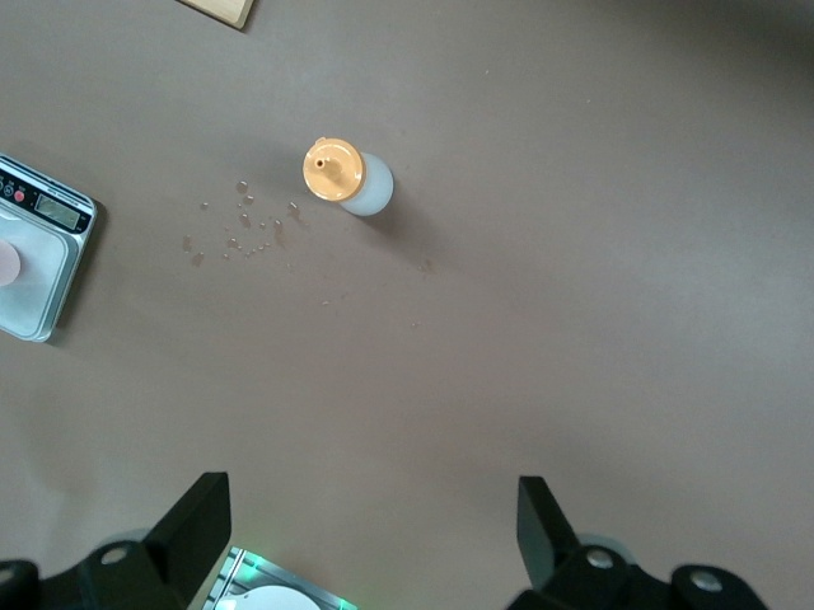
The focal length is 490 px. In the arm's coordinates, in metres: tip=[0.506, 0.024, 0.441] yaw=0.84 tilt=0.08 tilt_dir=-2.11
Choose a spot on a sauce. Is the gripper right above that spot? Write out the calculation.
Sauce: pixel (350, 178)
Spot straight below the gripper: (427, 308)
Error right in the picture ~ -0.060 m
Error up in the picture ~ 0.136 m
Picture right, in the arm's axes = (cos(yaw), sin(yaw)) = (cos(0.84), sin(0.84)) = (0.667, 0.745)
Picture up, in the arm's axes = (-sin(yaw), cos(yaw)) = (-0.745, 0.667)
Move = error right * picture right + error up * picture up = -0.060 * (0.667, 0.745) + 0.136 * (-0.745, 0.667) = (-0.141, 0.046) m
New position = tip + move = (0.506, 0.024) + (-0.141, 0.046) = (0.365, 0.070) m
Distance to move = sqrt((-0.141)**2 + 0.046**2) = 0.148 m
Lined up (within 0.02 m)? 0.148 >= 0.02, so no
